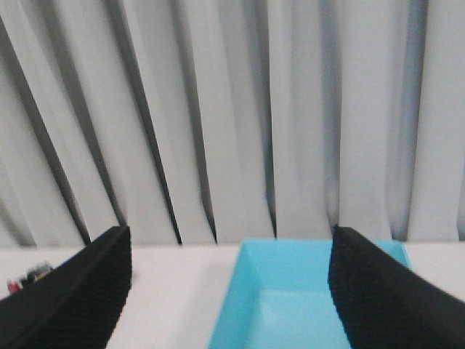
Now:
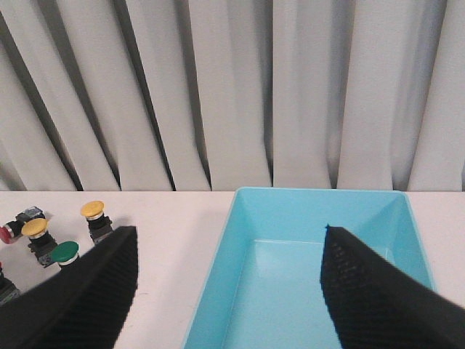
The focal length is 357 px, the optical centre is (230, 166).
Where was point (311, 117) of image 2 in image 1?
[309, 171]
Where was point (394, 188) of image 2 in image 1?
[393, 239]
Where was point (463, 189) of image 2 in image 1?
[459, 239]
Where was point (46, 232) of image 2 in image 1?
hidden
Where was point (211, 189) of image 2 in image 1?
[216, 244]
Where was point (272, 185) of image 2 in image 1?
[275, 238]
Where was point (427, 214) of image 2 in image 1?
[427, 264]
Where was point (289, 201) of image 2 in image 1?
[292, 252]
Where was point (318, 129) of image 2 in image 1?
[317, 183]
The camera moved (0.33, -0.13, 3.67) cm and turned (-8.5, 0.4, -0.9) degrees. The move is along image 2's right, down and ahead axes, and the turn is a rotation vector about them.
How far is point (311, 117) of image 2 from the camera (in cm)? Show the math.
Same point in image 1: (309, 171)
Lens distortion: small
With the camera's turn undone = (309, 171) rotated by (8.5, -0.4, 0.9) degrees = (307, 119)
Disparity in x = 307 - 311 = -4 px, too small to triangulate
Depth by eye ≈ 59.8 cm
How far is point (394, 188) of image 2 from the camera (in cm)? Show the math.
Same point in image 1: (393, 239)
Lens distortion: small
With the camera's turn undone = (393, 239) rotated by (8.5, -0.4, 0.9) degrees = (386, 187)
Disparity in x = 386 - 394 = -8 px, too small to triangulate
Depth by eye ≈ 67.1 cm
